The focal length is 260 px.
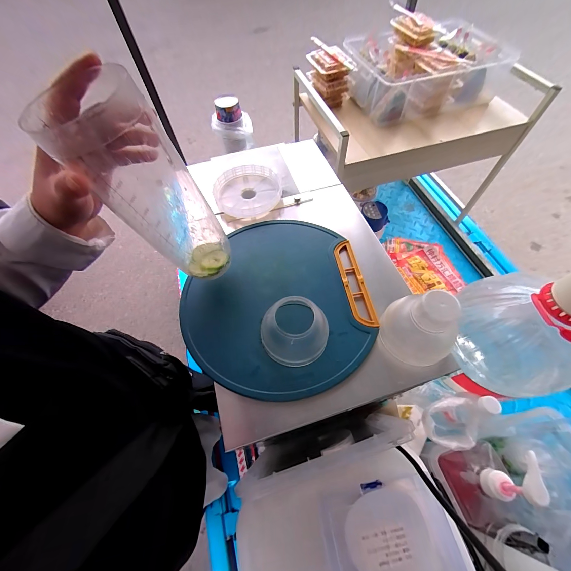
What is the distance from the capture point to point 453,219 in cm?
93.6

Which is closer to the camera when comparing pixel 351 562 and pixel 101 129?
pixel 101 129

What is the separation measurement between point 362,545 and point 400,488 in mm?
82

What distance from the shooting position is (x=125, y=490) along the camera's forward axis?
21.6cm

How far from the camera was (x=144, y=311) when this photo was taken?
4.647 ft

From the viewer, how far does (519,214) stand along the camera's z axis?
1579 mm

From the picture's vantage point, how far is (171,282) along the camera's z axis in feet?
4.820

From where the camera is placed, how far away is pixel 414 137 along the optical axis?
0.651 meters

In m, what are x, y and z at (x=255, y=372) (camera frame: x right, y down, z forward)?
(-0.038, 0.110, 0.332)

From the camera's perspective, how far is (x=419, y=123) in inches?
25.41

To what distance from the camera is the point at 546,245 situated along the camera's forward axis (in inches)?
57.47

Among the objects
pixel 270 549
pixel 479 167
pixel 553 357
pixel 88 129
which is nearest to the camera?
pixel 88 129

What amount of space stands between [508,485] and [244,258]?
54.4 centimetres

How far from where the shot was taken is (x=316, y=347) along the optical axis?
315 millimetres

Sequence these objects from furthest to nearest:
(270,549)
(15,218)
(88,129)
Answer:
1. (270,549)
2. (15,218)
3. (88,129)

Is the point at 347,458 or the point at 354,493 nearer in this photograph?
the point at 354,493

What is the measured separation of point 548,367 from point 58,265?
715 mm

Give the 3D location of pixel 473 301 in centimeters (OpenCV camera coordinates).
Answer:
(34.8, 3.0, 48.6)

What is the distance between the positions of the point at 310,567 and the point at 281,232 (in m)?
0.472

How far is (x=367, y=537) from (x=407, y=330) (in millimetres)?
265

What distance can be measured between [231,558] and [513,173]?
236.6 centimetres

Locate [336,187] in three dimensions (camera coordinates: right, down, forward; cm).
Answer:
(9.7, -18.8, 50.5)

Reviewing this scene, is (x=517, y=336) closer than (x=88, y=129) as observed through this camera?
No
